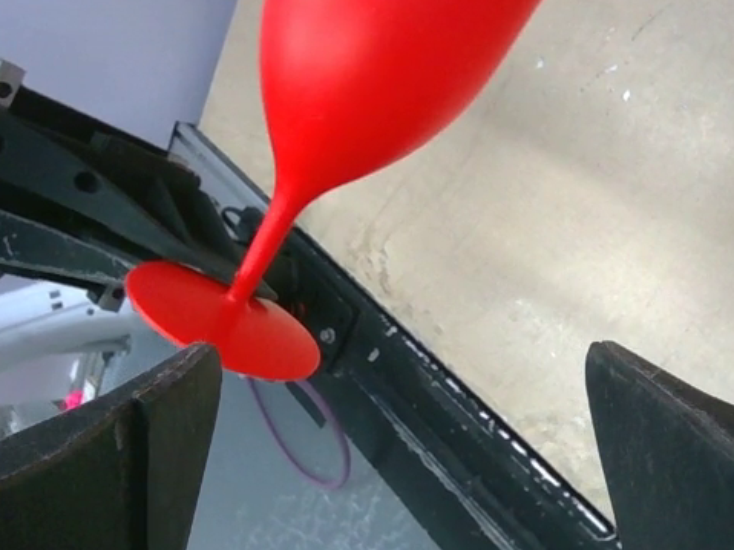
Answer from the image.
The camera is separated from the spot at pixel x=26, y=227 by 25.3 centimetres.
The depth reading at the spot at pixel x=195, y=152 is 77.9 centimetres.
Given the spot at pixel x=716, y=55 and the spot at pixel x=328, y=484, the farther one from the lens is the spot at pixel x=328, y=484.
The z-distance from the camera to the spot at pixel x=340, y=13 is 18.7 centimetres.
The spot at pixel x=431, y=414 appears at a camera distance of 51.3 centimetres.
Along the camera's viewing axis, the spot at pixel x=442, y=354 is 51.1 centimetres out.
